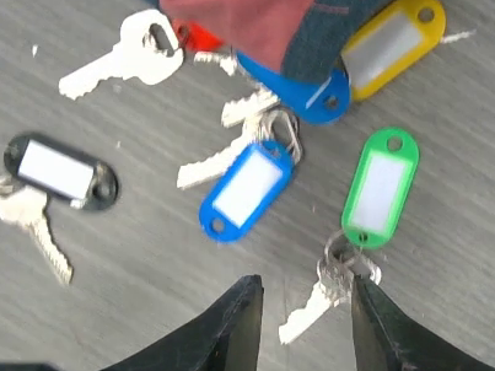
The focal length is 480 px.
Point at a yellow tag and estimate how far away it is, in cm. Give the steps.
Position in the image: (408, 28)
Opposite edges: (348, 74), (440, 4)
Span in pixels = √((440 - 348)² + (74 - 4)²) = 116 px
Actual span ≈ 4.1 cm
Distance from the camera = focal length · actual span / span in pixels = 480 · 4.1 / 116 = 17.0 cm
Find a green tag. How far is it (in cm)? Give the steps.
Position in the image: (391, 154)
Opposite edges: (360, 246), (399, 130)
Span in pixels = √((399 - 360)² + (246 - 130)²) = 122 px
Actual span ≈ 4.8 cm
Distance from the camera = focal length · actual span / span in pixels = 480 · 4.8 / 122 = 18.9 cm
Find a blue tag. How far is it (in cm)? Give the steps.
Position in the image: (258, 176)
Opposite edges: (209, 236), (282, 146)
Span in pixels = √((282 - 209)² + (236 - 146)²) = 116 px
Actual span ≈ 4.9 cm
Distance from the camera = focal length · actual span / span in pixels = 480 · 4.9 / 116 = 20.3 cm
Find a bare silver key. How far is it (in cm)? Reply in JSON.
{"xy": [20, 209], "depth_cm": 20.6}
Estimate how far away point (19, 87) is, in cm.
19.6
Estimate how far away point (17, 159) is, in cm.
19.9
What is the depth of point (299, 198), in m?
0.196
